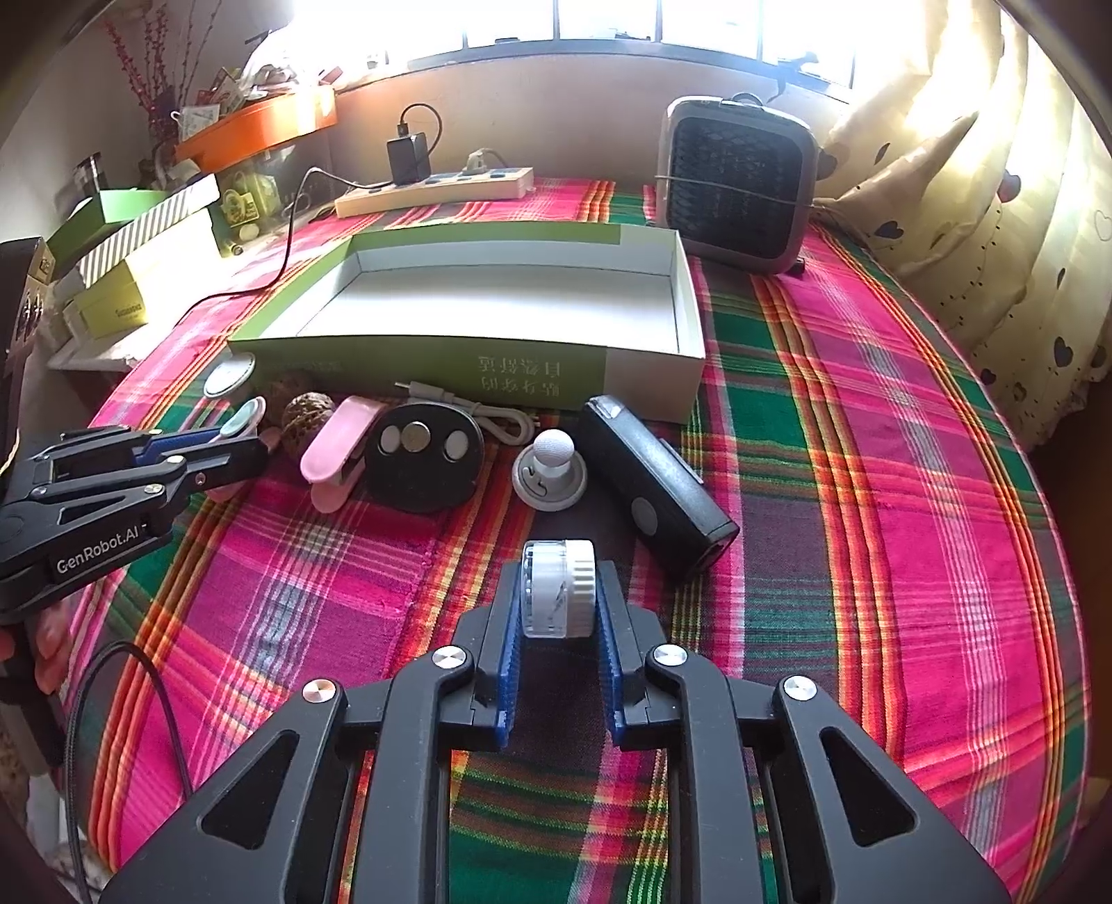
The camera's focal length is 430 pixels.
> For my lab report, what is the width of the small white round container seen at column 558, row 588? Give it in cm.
~1.8 centimeters
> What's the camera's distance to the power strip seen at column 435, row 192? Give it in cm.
~41.5 centimeters
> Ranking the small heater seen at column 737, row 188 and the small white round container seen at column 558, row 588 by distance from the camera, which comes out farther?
the small heater
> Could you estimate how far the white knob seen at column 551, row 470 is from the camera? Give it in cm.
~13.9 centimeters
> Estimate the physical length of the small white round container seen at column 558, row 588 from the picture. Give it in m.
~0.026 meters
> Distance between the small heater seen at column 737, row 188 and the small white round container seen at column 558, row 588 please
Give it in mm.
~288 millimeters
